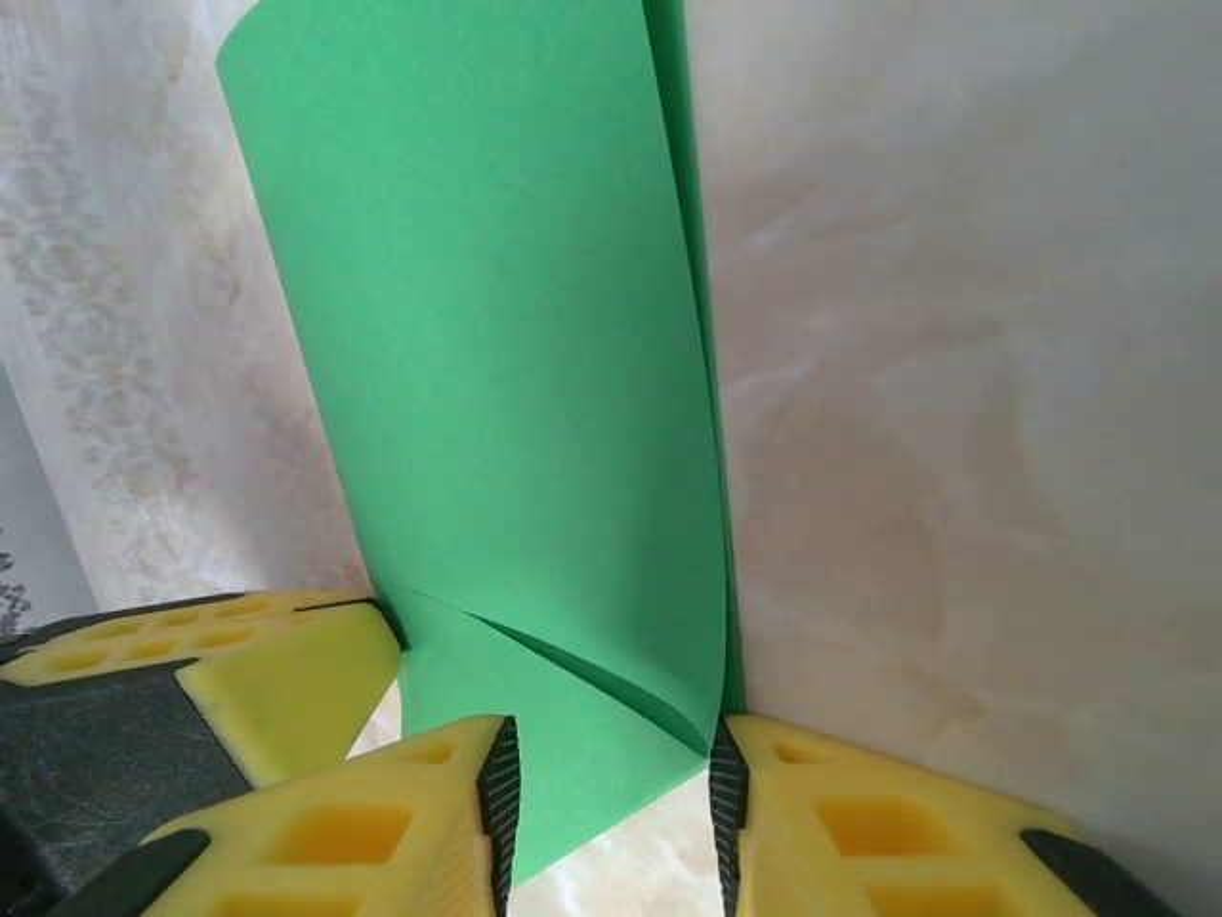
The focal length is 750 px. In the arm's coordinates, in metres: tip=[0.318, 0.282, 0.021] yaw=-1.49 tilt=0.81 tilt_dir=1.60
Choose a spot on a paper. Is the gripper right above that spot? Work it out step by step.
Paper: pixel (461, 167)
Where the gripper would land: (671, 710)
Gap right in the image: about -0.037 m
Gap up in the image: about 0.066 m
Image right, in the arm's axes = (cos(yaw), sin(yaw)) = (cos(-1.49), sin(-1.49)) = (0.081, -0.997)
Image up, in the arm's axes = (-sin(yaw), cos(yaw)) = (0.997, 0.081)
Move = gap right * image right + gap up * image up = -0.037 * (0.081, -0.997) + 0.066 * (0.997, 0.081) = (0.063, 0.042) m
New position = tip + move = (0.318, 0.282) + (0.063, 0.042) = (0.381, 0.324) m
Length of the move = sqrt(0.063^2 + 0.042^2) = 0.076 m
Lined up (within 0.02 m)? 0.076 >= 0.02, so no
